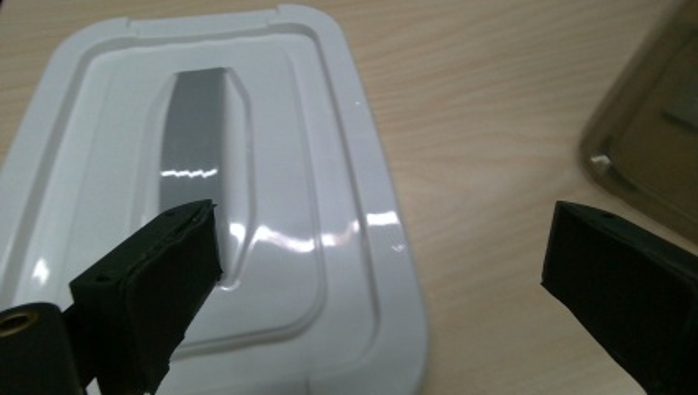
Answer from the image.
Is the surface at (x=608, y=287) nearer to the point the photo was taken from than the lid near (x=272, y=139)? yes
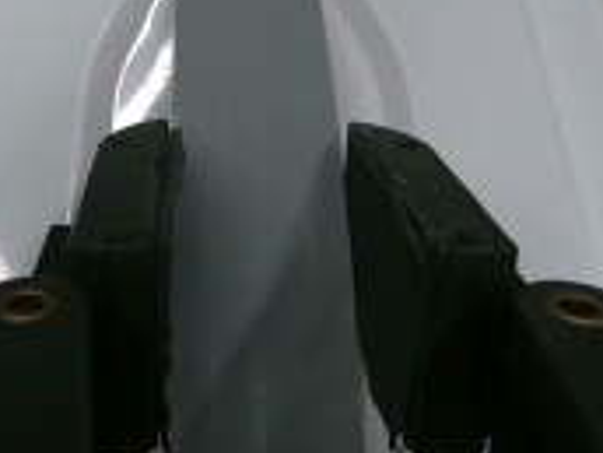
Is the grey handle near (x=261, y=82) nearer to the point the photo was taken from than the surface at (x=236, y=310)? no
